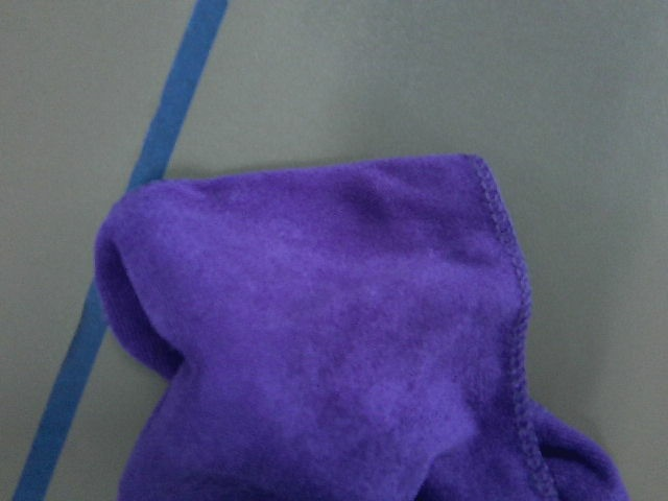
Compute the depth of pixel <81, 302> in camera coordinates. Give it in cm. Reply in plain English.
Relative to the camera, pixel <81, 302> sits at a depth of 17.3 cm.
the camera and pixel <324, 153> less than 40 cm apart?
yes
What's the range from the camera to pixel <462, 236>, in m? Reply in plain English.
The distance from the camera to pixel <462, 236> is 0.174 m.
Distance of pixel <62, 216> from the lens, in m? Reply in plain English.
Pixel <62, 216> has a depth from the camera of 0.171 m.
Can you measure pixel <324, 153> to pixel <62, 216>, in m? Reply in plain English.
The vector from pixel <324, 153> to pixel <62, 216> has a length of 0.096 m.
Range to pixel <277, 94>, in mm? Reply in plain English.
The depth of pixel <277, 94> is 173 mm.
